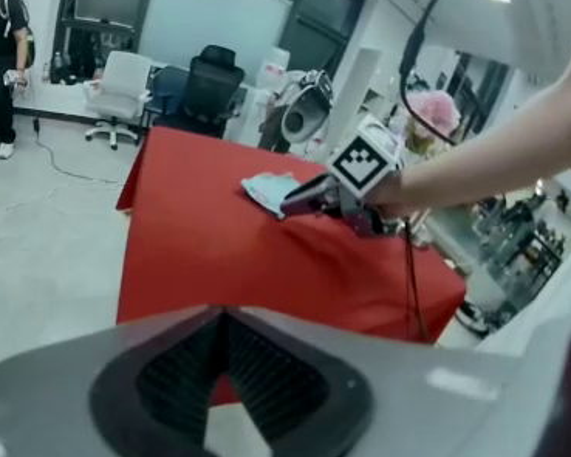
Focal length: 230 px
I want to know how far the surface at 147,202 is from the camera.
31.0 cm
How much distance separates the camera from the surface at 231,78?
172.5 cm
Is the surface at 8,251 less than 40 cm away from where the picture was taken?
No
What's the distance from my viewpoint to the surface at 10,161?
89.3 cm
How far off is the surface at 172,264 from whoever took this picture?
25.5 cm
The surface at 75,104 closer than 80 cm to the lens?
No
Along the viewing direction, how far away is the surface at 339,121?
304.3 cm
